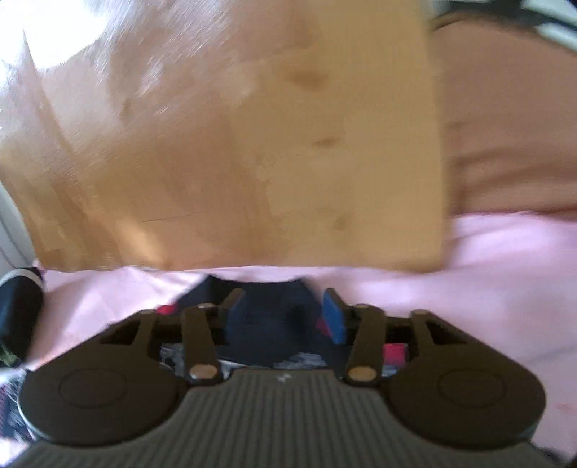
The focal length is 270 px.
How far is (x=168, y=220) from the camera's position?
294 millimetres

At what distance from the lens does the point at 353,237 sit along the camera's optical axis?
245 mm

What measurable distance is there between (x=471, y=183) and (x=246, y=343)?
0.24 meters

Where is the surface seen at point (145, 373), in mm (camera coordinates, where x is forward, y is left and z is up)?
(51, 32, -33)

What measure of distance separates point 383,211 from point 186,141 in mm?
188

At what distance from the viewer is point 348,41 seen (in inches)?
5.86

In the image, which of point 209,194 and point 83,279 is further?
point 83,279

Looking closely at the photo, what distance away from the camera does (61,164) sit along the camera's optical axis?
27.1 cm

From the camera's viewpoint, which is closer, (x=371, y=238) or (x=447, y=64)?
(x=447, y=64)

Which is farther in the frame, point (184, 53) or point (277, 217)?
point (277, 217)

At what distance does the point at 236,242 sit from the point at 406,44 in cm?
24.9

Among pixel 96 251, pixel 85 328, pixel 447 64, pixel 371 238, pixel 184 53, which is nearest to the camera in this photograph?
pixel 447 64

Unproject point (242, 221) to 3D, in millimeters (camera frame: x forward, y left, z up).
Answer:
(271, 41, 13)

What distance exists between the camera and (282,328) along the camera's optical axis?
0.22m

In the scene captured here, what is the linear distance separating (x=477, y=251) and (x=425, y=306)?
76 mm

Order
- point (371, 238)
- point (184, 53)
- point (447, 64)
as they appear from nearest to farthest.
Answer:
point (447, 64) → point (184, 53) → point (371, 238)

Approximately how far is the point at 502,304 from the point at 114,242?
48.8 cm

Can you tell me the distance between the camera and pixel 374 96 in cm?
16.9

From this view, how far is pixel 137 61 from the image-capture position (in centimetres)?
18.0

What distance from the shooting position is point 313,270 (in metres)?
0.28

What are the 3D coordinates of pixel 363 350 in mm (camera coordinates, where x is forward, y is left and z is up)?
(66, -22, -32)

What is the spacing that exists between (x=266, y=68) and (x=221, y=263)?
0.22 m

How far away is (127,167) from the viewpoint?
0.843 feet
